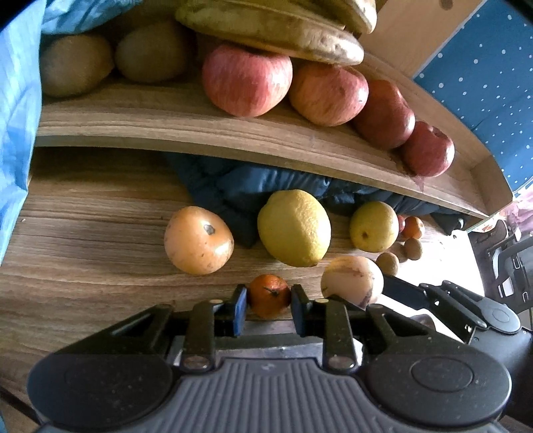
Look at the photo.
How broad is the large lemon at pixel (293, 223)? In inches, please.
2.3 inches.
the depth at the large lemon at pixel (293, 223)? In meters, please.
0.173 meters.
